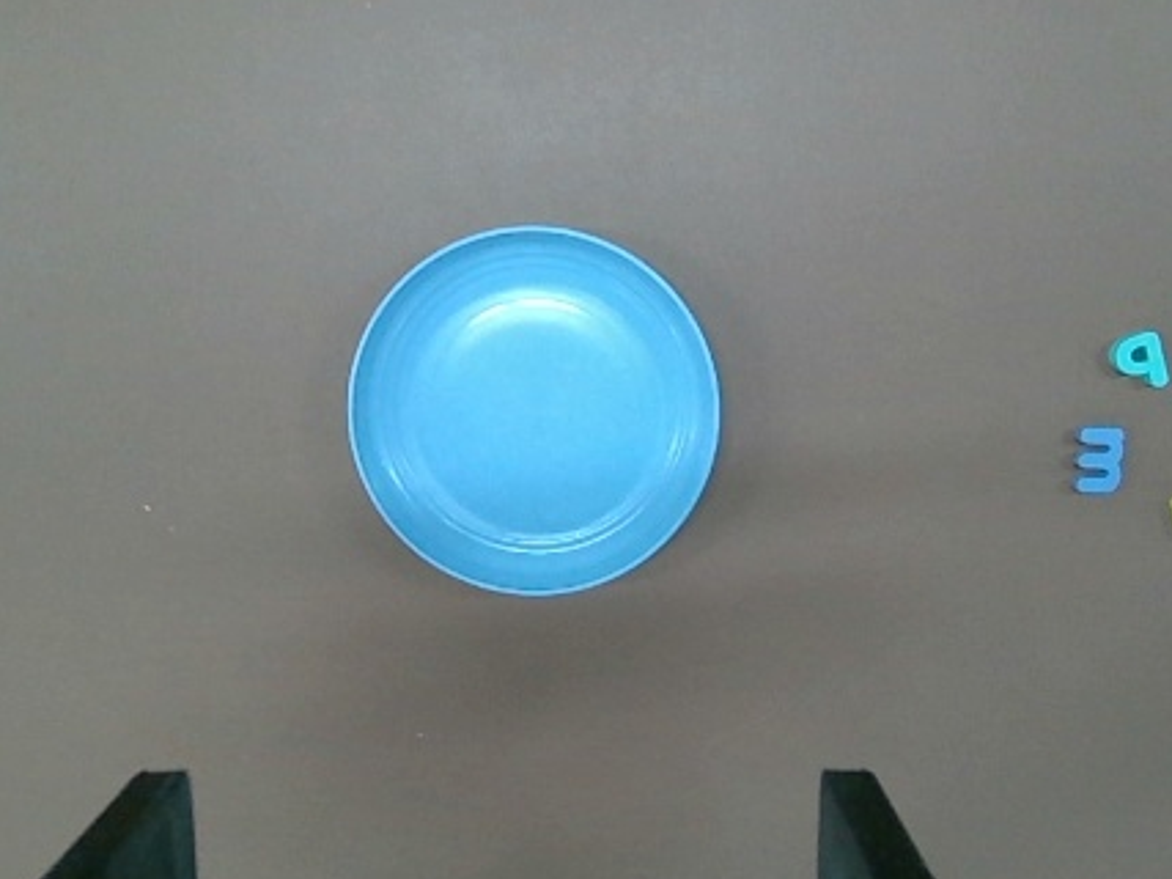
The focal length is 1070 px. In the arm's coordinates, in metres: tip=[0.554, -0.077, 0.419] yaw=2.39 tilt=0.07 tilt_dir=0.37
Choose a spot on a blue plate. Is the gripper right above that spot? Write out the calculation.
Blue plate: at (533, 396)
Going straight down, the gripper lands at: (582, 391)
Gap right in the picture ~ -0.026 m
Gap up in the picture ~ -0.003 m
Picture right, in the arm's axes = (cos(yaw), sin(yaw)) = (cos(2.39), sin(2.39)) = (-0.731, 0.683)
Picture up, in the arm's axes = (-sin(yaw), cos(yaw)) = (-0.683, -0.731)
Move = gap right * picture right + gap up * picture up = -0.026 * (-0.731, 0.683) + (-0.003) * (-0.683, -0.731) = (0.021, -0.016) m
Target = tip + move = (0.554, -0.077) + (0.021, -0.016) = (0.575, -0.093) m
Distance to move = sqrt(0.021**2 + (-0.016)**2) = 0.026 m
Lined up (within 0.02 m)? 0.026 >= 0.02, so no
